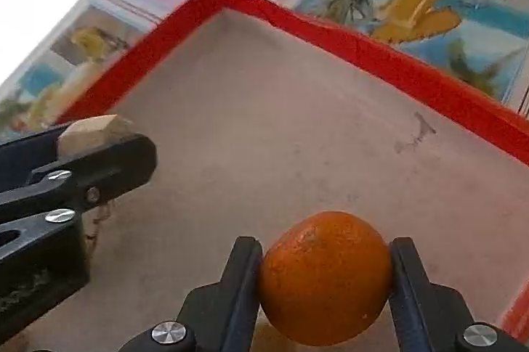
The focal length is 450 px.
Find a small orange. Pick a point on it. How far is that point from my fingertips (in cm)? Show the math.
Where the fingertips would meet: at (322, 257), depth ≈ 12.9 cm
Small orange: at (324, 279), depth ≈ 9.4 cm
Forward = object depth − fingertip depth = 9.4 − 12.9 = -3.5 cm
Right of the fingertips ≈ 0.0 cm
Down from the fingertips ≈ -0.5 cm
Total distance = √(forward² + right² + down²) = √((-3.5)² + 0.0² + (-0.5)²) = 3.5 cm
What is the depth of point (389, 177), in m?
0.166
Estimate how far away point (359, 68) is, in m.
0.182
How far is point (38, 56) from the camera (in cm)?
25.7
